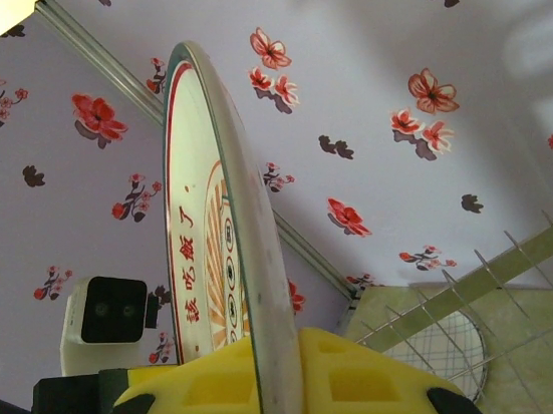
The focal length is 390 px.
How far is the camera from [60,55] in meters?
0.759

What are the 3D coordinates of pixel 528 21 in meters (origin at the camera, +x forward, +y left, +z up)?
(0.372, -0.249, 0.183)

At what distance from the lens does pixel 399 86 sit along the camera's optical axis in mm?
506

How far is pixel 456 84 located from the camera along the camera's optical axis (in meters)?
0.463

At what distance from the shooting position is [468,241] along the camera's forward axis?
2.192 feet

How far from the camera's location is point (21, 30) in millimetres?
728

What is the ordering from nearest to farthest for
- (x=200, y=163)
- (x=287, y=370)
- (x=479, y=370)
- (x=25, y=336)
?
(x=287, y=370), (x=200, y=163), (x=479, y=370), (x=25, y=336)

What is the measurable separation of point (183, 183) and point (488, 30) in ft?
1.254

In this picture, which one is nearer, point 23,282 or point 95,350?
point 95,350

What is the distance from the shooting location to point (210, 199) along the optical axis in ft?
0.540

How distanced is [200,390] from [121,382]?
0.150 m

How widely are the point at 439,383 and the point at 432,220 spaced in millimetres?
659

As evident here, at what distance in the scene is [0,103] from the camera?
27.54 inches

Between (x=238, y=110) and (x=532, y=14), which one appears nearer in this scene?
(x=532, y=14)

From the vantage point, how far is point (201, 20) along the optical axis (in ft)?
1.956

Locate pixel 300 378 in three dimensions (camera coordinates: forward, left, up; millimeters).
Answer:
(64, -4, -28)

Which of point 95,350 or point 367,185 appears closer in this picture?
point 95,350

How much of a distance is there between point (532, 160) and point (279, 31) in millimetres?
376

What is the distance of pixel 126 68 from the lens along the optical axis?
0.799 m

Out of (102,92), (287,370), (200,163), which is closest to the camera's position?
(287,370)

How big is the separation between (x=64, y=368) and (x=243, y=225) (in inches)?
9.03

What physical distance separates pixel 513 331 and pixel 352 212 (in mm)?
342

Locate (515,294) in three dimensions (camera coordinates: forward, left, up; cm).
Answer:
(68.6, -42.4, -15.5)
